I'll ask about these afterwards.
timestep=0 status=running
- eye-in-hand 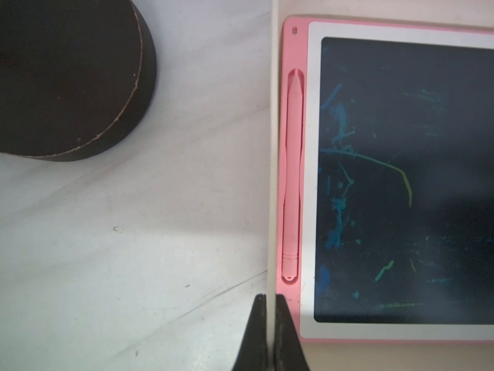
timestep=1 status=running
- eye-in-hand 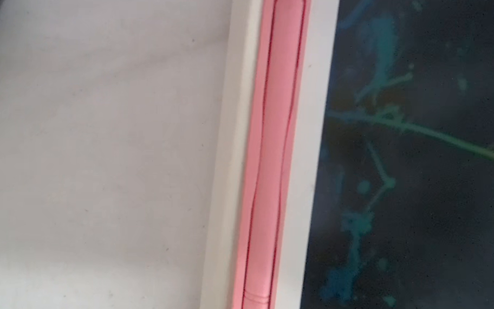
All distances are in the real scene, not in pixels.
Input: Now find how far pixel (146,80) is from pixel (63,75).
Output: approx. 3.0 cm
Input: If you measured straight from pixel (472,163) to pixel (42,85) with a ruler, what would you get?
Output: approx. 14.2 cm
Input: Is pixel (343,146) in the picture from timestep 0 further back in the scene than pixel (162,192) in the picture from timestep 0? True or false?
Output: false
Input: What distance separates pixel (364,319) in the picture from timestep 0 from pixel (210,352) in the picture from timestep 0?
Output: approx. 10.2 cm
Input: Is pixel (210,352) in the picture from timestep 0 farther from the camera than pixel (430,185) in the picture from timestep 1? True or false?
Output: true
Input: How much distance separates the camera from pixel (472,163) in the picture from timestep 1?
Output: approx. 11.6 cm
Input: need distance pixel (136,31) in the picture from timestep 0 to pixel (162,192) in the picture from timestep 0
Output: approx. 9.1 cm
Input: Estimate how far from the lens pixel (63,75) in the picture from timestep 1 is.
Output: approx. 12.9 cm
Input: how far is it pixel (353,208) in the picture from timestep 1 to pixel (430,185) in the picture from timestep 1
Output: approx. 2.2 cm
